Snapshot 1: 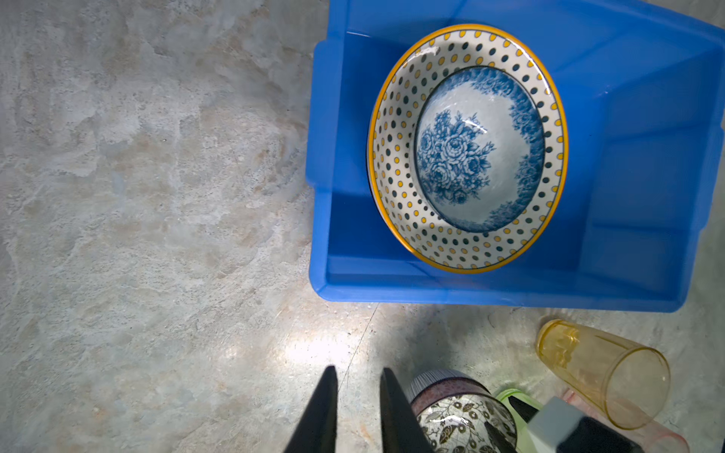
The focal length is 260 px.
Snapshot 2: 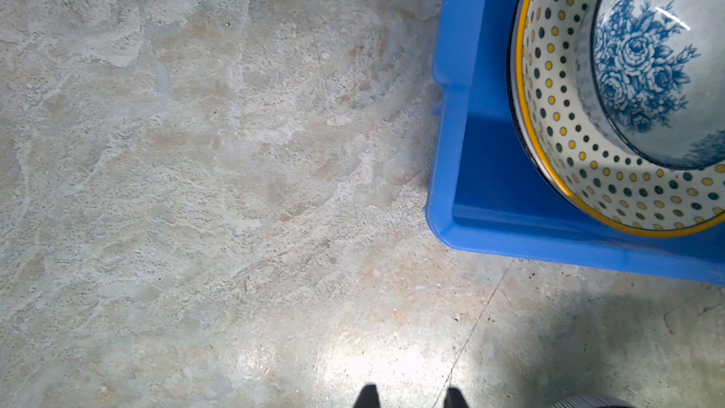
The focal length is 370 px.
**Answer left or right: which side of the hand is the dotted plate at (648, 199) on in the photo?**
right

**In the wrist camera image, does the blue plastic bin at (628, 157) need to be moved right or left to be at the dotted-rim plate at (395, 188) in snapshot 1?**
left

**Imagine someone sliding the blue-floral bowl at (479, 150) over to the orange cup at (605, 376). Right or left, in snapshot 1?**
right

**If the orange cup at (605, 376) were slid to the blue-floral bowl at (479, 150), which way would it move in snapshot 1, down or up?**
up

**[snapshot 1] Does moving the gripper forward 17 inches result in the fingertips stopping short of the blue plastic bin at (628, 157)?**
No

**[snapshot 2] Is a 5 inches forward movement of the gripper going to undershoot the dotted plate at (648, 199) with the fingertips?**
Yes

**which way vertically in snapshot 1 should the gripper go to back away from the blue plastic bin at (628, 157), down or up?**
down

